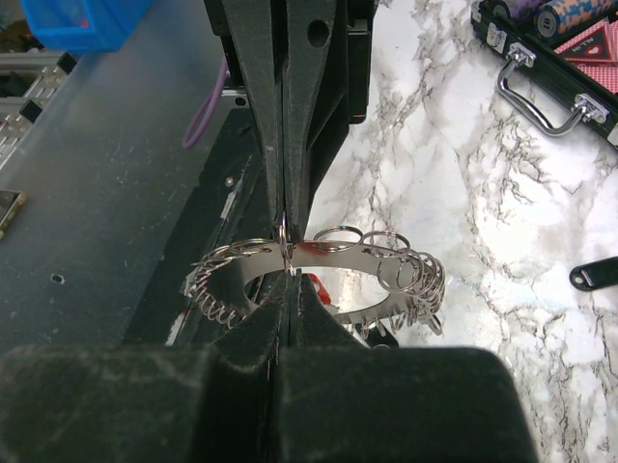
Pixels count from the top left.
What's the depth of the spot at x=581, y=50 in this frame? about 15.3 inches
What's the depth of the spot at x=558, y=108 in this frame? about 15.3 inches
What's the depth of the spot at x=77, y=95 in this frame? about 25.4 inches
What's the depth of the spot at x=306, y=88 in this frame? about 5.8 inches
